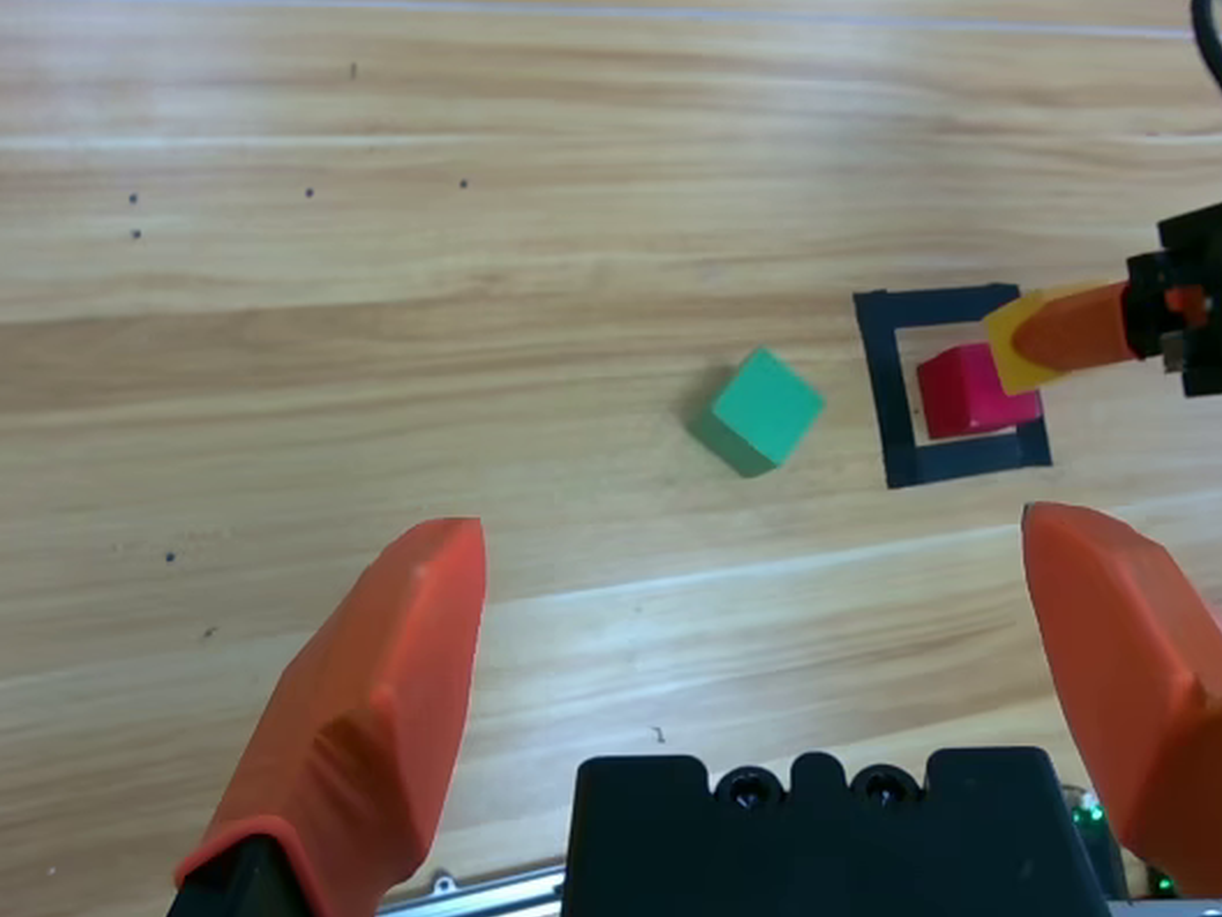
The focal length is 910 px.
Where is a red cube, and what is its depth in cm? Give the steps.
Location: (966, 400)
Edges: (971, 345), (986, 430)
Size in the image = sqrt((986 - 971)^2 + (430 - 345)^2) = 86 px
True size: about 4.1 cm
Distance = focal length * true size / size in the image = 910 * 4.1 / 86 = 43.4 cm
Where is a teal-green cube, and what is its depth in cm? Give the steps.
Location: (765, 407)
Edges: (723, 458), (795, 374)
Size in the image = sqrt((795 - 723)^2 + (458 - 374)^2) = 111 px
True size: about 5.1 cm
Distance = focal length * true size / size in the image = 910 * 5.1 / 111 = 41.8 cm
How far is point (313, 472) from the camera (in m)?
0.383
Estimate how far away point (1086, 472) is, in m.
0.496
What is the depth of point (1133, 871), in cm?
46.9
